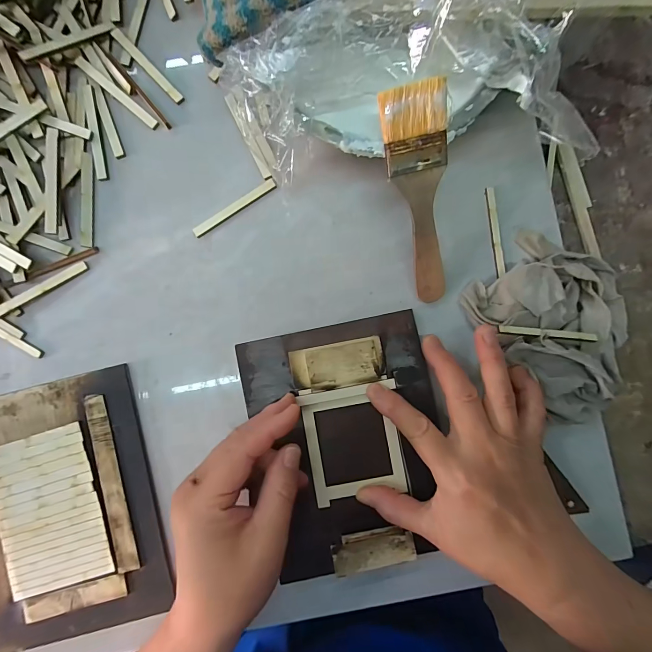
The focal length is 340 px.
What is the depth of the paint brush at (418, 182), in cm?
24.7
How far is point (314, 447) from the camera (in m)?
0.26
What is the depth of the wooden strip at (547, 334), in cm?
26.5
